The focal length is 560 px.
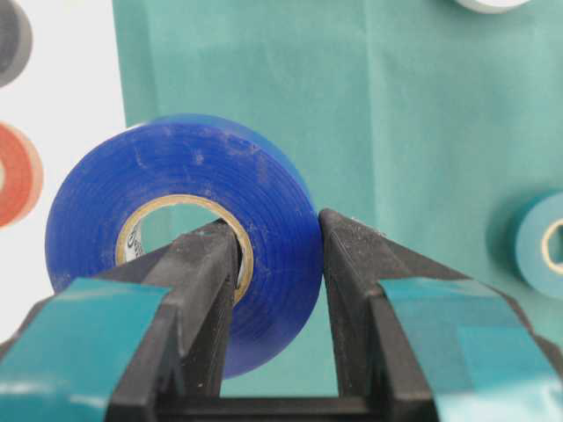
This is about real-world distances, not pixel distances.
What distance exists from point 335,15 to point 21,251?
0.887ft

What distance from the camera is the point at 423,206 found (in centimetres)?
38.6

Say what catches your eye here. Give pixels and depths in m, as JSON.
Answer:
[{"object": "blue tape roll", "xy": [280, 230], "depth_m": 0.136}]

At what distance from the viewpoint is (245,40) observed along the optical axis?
14.82 inches

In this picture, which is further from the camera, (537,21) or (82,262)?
(537,21)

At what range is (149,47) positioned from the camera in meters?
0.377

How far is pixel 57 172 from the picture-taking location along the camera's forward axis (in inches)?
15.17

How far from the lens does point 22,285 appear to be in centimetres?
10.5

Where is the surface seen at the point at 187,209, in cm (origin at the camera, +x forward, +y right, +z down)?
(38.5, -5.9, 0.2)

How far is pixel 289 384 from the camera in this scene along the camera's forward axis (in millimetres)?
398

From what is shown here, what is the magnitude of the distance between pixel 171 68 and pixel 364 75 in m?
0.130

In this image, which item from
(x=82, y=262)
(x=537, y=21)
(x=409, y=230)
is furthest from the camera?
(x=537, y=21)

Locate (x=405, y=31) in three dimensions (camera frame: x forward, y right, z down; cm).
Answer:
(37.5, 8.8, -11.8)

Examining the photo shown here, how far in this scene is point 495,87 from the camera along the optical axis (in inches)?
14.88

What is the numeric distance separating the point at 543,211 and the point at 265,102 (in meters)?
0.199

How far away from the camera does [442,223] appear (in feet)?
1.269

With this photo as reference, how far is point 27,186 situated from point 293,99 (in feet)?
0.606

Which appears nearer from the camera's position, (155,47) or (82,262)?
(82,262)
